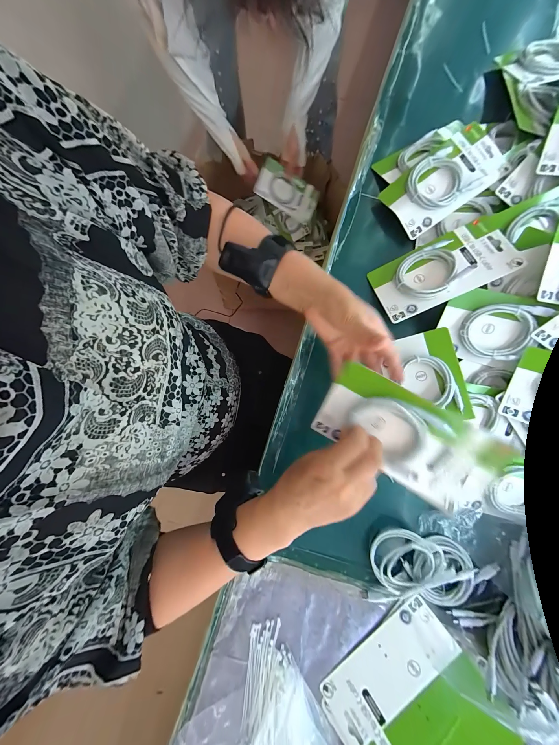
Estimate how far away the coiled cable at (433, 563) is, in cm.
32.7
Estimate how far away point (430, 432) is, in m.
0.251
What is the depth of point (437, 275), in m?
0.348
